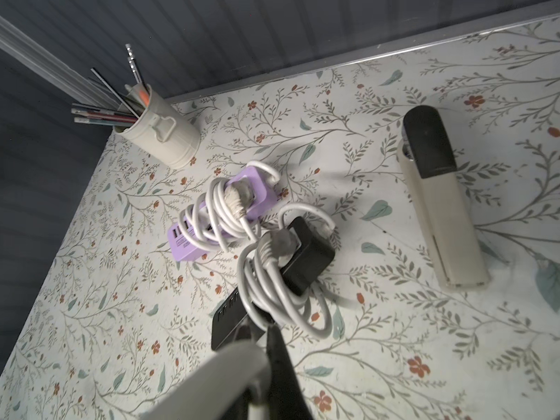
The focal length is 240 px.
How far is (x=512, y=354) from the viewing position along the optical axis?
19.0 centimetres

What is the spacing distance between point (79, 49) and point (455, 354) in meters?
0.816

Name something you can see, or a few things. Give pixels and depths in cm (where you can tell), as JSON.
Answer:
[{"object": "cord", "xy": [277, 288]}, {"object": "stapler", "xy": [442, 204], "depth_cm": 19.9}, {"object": "pen cup", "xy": [161, 134], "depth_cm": 37.1}]

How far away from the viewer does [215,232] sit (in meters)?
0.274

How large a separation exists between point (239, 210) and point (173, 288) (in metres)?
0.198

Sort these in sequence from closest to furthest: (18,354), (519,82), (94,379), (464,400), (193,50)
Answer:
(464,400), (519,82), (94,379), (193,50), (18,354)

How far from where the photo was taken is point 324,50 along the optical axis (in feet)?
1.244

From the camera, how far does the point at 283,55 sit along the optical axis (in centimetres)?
40.2

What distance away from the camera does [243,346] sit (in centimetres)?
7.5

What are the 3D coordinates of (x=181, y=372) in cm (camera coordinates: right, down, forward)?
(-13.0, 19.8, 30.3)

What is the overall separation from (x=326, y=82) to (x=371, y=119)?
0.097 meters

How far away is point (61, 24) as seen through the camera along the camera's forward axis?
0.446m

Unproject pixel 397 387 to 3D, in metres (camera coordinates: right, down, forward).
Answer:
(0.098, 0.140, 0.210)

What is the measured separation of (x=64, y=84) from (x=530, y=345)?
0.950 m

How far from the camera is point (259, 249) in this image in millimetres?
211

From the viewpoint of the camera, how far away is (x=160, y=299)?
35.9 centimetres

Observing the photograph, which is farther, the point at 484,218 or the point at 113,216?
the point at 113,216

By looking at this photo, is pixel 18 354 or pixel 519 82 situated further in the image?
pixel 18 354
